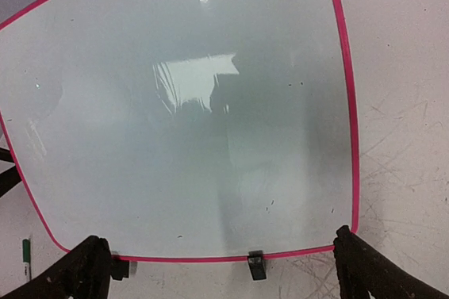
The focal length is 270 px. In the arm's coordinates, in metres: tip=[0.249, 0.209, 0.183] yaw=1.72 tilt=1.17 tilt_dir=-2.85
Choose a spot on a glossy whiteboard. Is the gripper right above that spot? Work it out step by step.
Glossy whiteboard: at (173, 96)
Spot straight below the gripper: (282, 282)
Error right in the picture ≈ -0.045 m
Error up in the picture ≈ 0.115 m
Picture right, in the arm's axes = (cos(yaw), sin(yaw)) = (cos(1.72), sin(1.72)) = (-0.149, 0.989)
Picture up, in the arm's axes = (-sin(yaw), cos(yaw)) = (-0.989, -0.149)
Move = error right · picture right + error up · picture up = -0.045 · (-0.149, 0.989) + 0.115 · (-0.989, -0.149) = (-0.107, -0.062) m
Goal = tip + move = (0.249, 0.209) + (-0.107, -0.062) = (0.142, 0.147) m
Length of the move = √((-0.107)² + (-0.062)²) = 0.124 m
Lined up (within 0.02 m)? 0.124 ≥ 0.02, so no
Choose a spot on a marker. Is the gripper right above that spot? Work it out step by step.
Marker: at (27, 254)
Spot straight below the gripper: (282, 282)
Error right in the picture ≈ -0.397 m
Error up in the picture ≈ 0.015 m
Picture right, in the arm's axes = (cos(yaw), sin(yaw)) = (cos(1.72), sin(1.72)) = (-0.149, 0.989)
Picture up, in the arm's axes = (-sin(yaw), cos(yaw)) = (-0.989, -0.149)
Move = error right · picture right + error up · picture up = -0.397 · (-0.149, 0.989) + 0.015 · (-0.989, -0.149) = (0.044, -0.395) m
Goal = tip + move = (0.249, 0.209) + (0.044, -0.395) = (0.293, -0.186) m
Length of the move = √(0.044² + (-0.395)²) = 0.397 m
Lined up (within 0.02 m)? 0.397 ≥ 0.02, so no
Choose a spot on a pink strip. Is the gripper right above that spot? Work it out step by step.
Pink strip: at (340, 32)
Spot straight below the gripper: (282, 282)
Error right in the picture ≈ 0.083 m
Error up in the picture ≈ 0.139 m
Picture right, in the arm's axes = (cos(yaw), sin(yaw)) = (cos(1.72), sin(1.72)) = (-0.149, 0.989)
Picture up, in the arm's axes = (-sin(yaw), cos(yaw)) = (-0.989, -0.149)
Move = error right · picture right + error up · picture up = 0.083 · (-0.149, 0.989) + 0.139 · (-0.989, -0.149) = (-0.150, 0.061) m
Goal = tip + move = (0.249, 0.209) + (-0.150, 0.061) = (0.099, 0.270) m
Length of the move = √((-0.150)² + 0.061²) = 0.162 m
Lined up (within 0.02 m)? 0.162 ≥ 0.02, so no
